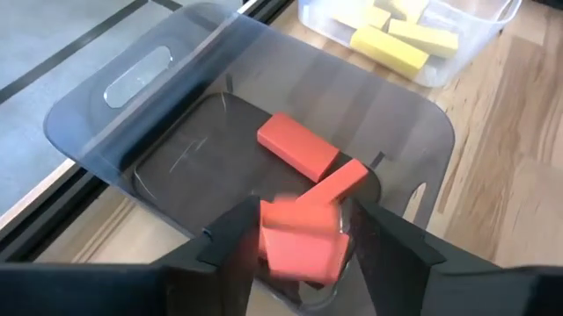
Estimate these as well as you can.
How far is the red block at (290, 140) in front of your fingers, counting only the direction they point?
121 mm
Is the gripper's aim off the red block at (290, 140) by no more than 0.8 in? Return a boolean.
true
